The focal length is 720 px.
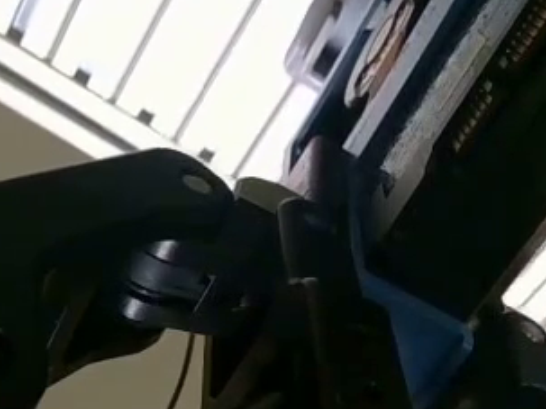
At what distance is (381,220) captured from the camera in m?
0.127

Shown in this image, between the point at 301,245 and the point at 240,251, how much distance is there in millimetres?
10

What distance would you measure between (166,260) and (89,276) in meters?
0.013

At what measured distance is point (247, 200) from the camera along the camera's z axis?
119 millimetres

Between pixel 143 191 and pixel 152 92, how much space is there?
0.322 metres

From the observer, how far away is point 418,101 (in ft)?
0.465

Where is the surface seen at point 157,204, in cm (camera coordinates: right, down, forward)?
(-1.6, 0.0, 10.3)

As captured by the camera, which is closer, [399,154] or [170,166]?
[170,166]

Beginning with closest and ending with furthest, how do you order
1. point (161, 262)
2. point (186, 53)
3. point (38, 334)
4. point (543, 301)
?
point (38, 334), point (161, 262), point (186, 53), point (543, 301)

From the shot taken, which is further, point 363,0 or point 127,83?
point 127,83

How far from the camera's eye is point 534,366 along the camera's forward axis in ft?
0.360

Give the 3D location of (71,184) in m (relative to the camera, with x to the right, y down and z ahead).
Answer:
(-0.027, -0.003, 0.100)

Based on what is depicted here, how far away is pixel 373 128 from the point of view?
0.150 meters

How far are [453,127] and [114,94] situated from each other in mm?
329

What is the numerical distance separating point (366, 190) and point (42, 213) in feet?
0.223

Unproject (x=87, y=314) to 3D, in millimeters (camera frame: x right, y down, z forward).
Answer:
(-25, 15, 101)

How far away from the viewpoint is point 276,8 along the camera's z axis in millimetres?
386

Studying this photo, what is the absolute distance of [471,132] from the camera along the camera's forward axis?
0.117 m

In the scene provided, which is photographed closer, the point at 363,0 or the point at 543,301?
the point at 363,0

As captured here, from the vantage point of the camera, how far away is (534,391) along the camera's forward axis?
0.096 meters

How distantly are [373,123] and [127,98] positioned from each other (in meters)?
0.291

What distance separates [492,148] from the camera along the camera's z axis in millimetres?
116

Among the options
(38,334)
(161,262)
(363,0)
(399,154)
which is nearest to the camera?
(38,334)
